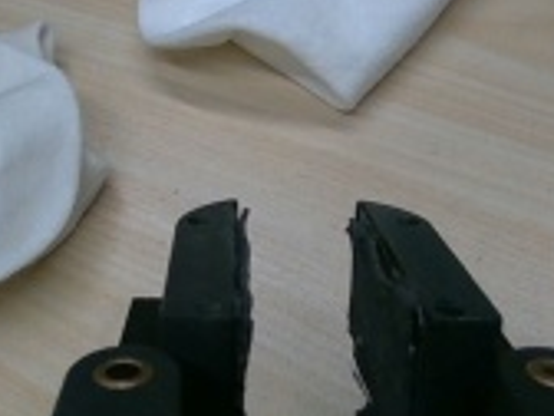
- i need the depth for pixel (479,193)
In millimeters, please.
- Approximately 168 mm
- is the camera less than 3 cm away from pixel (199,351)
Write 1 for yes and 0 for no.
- 0
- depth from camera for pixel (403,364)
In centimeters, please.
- Approximately 7.8 cm
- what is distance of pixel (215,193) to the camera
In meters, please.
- Approximately 0.174 m
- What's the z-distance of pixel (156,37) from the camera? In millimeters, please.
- Approximately 193 mm
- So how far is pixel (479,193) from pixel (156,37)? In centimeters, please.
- Approximately 9.3 cm
